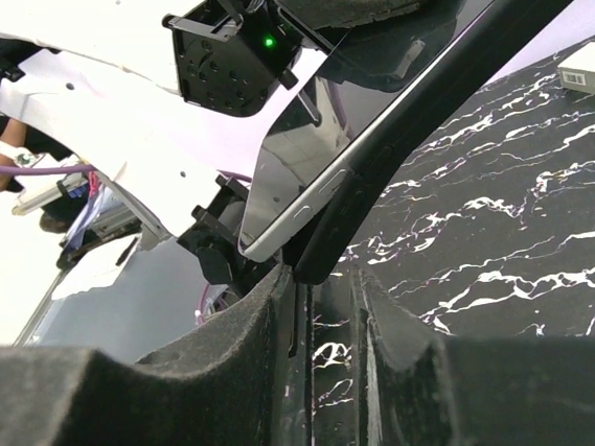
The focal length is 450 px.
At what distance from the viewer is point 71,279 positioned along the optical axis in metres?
0.894

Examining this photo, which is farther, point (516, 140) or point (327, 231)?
point (516, 140)

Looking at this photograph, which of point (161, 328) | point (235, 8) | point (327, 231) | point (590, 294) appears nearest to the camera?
point (327, 231)

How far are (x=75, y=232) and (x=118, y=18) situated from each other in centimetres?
80.0

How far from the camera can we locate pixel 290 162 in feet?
0.441

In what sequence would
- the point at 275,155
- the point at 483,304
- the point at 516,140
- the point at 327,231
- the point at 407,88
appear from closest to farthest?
the point at 407,88, the point at 327,231, the point at 275,155, the point at 483,304, the point at 516,140

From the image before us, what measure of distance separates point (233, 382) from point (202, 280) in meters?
0.594

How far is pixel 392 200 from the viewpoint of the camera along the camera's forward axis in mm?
559

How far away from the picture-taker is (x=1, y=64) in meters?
0.384

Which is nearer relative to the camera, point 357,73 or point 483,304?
point 357,73

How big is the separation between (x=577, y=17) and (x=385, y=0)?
66.3 centimetres

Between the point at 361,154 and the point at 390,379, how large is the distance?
0.194ft

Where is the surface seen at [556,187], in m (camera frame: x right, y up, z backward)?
(0.261, 0.036, -0.430)

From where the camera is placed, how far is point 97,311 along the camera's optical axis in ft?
2.481

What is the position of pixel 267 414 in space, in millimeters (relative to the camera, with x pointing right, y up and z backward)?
(-7, -45, -109)

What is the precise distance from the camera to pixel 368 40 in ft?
0.442

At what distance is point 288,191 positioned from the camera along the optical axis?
12.5cm

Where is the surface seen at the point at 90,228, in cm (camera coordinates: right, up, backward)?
(-43.1, -1.1, -99.8)

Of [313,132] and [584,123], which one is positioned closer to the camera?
[313,132]

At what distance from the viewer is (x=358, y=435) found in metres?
0.358

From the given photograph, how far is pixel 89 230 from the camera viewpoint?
0.998 metres

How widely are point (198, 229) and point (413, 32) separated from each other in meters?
0.358

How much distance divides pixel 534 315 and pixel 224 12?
32.2 cm
